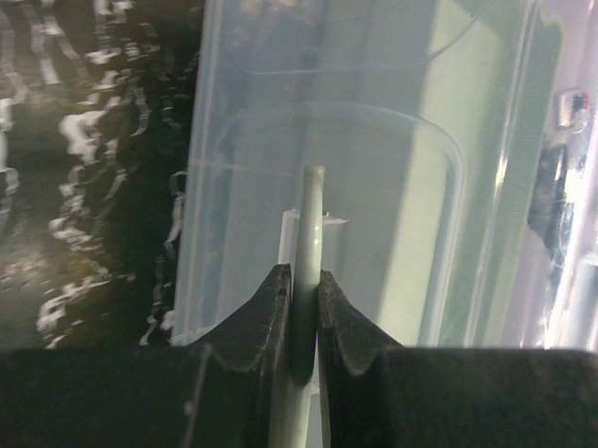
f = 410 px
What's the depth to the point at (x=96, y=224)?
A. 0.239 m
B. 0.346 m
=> B.
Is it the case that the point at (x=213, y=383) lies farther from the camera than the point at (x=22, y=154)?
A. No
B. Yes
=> A.
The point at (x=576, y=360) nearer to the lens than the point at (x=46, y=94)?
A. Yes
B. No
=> A.
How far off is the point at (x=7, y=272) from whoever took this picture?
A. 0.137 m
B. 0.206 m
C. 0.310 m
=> C.
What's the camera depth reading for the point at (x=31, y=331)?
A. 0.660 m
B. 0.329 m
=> B.
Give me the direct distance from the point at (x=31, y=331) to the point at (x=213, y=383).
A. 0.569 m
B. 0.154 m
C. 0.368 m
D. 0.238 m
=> C.
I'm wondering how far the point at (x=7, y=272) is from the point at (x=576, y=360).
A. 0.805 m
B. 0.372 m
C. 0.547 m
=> B.
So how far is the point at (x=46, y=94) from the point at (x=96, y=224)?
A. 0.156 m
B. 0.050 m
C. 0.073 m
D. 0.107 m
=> D.
